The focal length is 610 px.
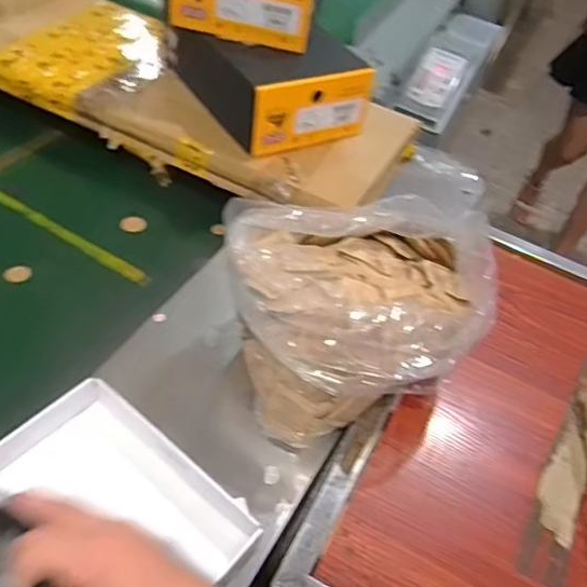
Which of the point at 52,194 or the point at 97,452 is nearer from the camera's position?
the point at 97,452

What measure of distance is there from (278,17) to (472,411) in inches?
23.56

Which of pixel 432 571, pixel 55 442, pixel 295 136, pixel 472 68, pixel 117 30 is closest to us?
pixel 432 571

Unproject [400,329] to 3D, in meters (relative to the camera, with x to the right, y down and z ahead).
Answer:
(0.104, 0.035, 0.585)

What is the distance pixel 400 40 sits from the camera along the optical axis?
1345 millimetres

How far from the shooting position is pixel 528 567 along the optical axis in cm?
58.4

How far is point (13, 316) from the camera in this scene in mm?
810

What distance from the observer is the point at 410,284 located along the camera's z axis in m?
0.665

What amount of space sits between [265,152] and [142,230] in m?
0.215

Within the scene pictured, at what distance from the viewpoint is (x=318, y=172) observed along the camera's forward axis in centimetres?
90.1

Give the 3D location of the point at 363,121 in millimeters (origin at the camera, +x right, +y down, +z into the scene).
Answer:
(110, -272, 968)

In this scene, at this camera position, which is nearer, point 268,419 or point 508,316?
point 268,419

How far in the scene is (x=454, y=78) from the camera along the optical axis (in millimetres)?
1293

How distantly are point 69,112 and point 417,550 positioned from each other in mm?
813

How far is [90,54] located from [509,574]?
996 millimetres

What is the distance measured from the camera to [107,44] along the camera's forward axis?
3.563ft

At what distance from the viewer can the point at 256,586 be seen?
1.789ft

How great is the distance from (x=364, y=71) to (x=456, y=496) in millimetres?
613

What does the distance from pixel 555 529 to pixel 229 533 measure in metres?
0.324

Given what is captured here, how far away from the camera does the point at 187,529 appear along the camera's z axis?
22.29 inches

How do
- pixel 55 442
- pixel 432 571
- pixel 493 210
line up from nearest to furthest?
pixel 432 571 → pixel 55 442 → pixel 493 210

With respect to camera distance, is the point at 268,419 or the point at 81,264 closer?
the point at 268,419

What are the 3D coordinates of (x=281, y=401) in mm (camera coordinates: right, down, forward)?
(-13, 112, 627)
